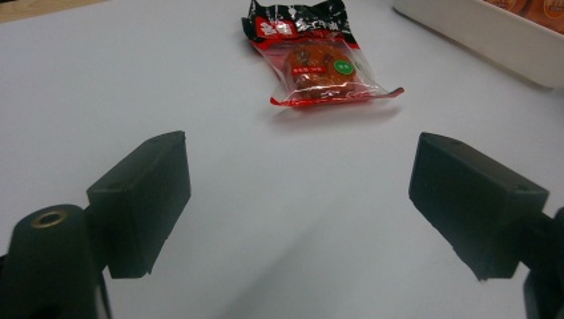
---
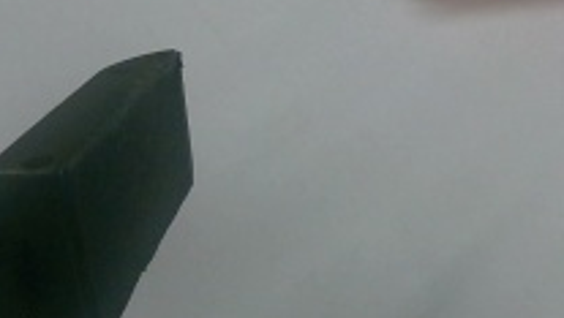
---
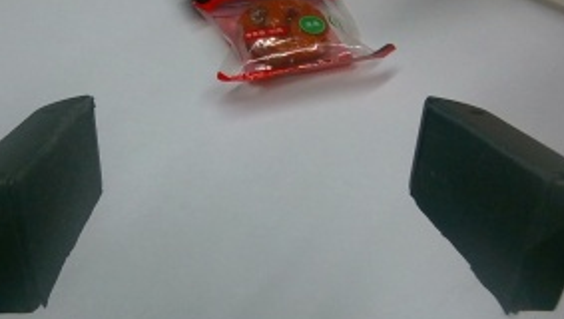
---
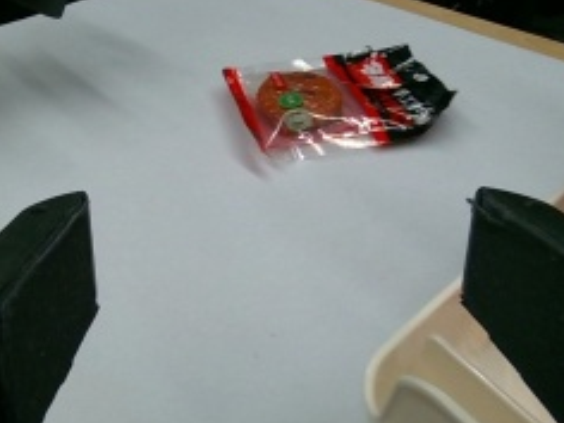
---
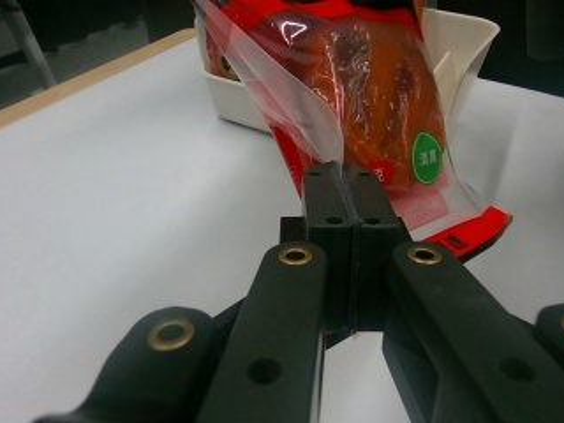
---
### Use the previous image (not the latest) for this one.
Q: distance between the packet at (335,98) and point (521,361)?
0.297 m.

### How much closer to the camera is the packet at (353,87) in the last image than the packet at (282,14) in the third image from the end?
0.161 m.

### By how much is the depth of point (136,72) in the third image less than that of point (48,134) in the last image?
0.105 m.

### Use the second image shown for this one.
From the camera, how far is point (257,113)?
0.206 m.

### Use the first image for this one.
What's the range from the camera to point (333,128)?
0.229 m.

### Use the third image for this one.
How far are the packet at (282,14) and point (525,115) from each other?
0.164 m.

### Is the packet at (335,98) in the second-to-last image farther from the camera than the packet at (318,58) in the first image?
Yes.

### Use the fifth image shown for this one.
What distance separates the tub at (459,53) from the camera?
0.332 m.

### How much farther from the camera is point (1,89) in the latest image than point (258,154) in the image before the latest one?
1.494 m.

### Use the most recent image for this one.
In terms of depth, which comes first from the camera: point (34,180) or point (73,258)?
Point (73,258).

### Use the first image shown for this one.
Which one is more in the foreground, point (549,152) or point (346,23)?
Point (549,152).

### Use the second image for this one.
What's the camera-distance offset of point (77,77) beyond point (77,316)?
0.140 m.

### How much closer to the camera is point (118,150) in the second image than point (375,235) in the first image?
0.097 m.

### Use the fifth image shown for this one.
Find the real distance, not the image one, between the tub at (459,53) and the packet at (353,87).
0.269 m.

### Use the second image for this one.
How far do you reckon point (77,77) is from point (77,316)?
0.155 m.

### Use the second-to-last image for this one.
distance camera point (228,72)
0.397 m.

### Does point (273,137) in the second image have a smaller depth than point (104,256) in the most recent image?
Yes.

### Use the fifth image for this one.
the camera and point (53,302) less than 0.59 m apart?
Yes.

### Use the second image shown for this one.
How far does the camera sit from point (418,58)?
0.218 m.

